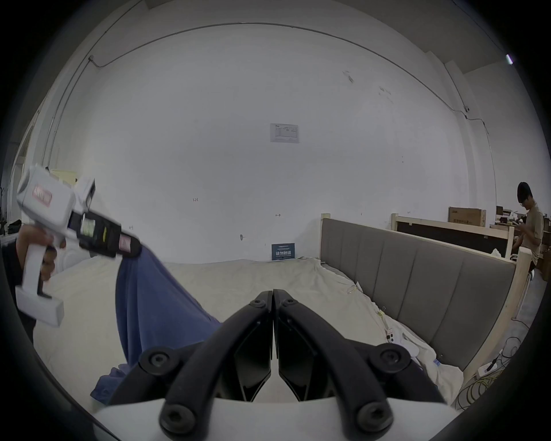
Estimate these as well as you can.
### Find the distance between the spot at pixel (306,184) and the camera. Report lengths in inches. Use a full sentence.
The spot at pixel (306,184) sits 47.7 inches from the camera.

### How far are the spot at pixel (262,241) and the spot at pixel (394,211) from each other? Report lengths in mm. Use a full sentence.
The spot at pixel (262,241) and the spot at pixel (394,211) sit about 1332 millimetres from each other.

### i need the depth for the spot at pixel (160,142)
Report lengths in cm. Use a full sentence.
The spot at pixel (160,142) has a depth from the camera of 100.3 centimetres.

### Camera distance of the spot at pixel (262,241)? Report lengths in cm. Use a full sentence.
The spot at pixel (262,241) sits 120.3 centimetres from the camera.

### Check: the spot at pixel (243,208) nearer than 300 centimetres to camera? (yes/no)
Yes

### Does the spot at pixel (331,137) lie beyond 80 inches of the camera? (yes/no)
No

